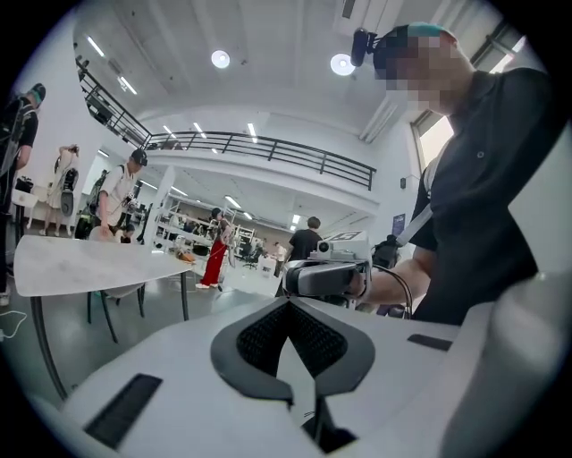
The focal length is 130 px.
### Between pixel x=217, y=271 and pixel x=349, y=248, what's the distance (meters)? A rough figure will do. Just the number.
2.8

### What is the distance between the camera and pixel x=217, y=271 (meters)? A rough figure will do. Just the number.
2.5

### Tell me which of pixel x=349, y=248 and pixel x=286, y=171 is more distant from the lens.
pixel x=286, y=171

